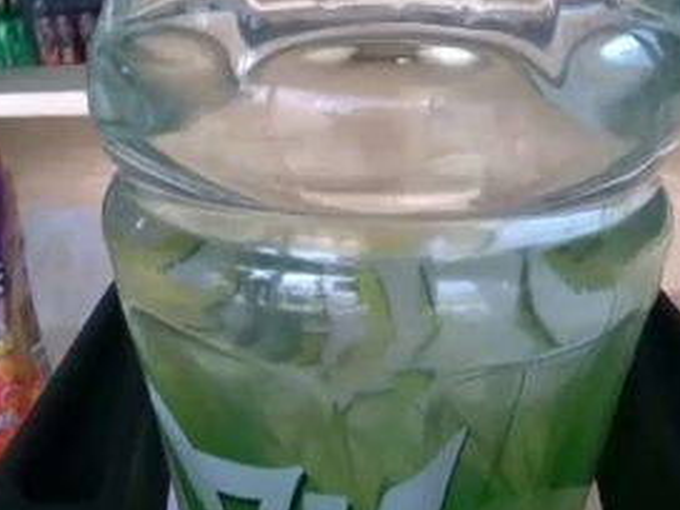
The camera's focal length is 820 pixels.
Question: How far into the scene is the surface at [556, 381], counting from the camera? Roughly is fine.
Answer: 9 centimetres

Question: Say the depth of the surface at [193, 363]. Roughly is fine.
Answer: 8 centimetres

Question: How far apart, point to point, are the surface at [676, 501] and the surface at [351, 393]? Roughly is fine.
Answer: 4 centimetres

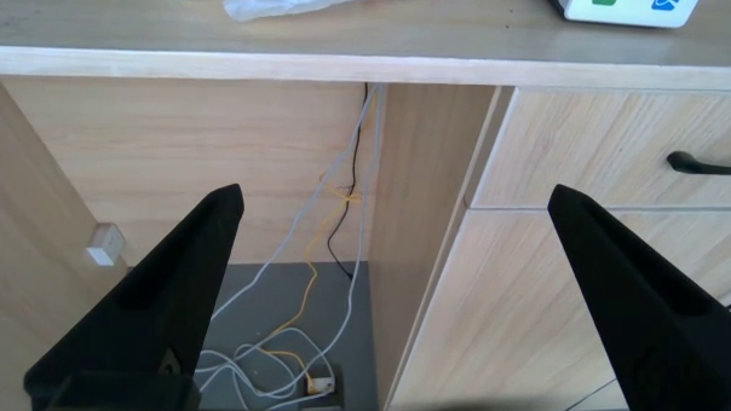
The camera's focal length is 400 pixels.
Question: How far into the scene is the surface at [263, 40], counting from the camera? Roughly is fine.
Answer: 27 centimetres

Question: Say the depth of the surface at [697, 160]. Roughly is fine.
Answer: 36 centimetres

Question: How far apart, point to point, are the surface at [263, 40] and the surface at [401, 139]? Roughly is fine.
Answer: 43 centimetres

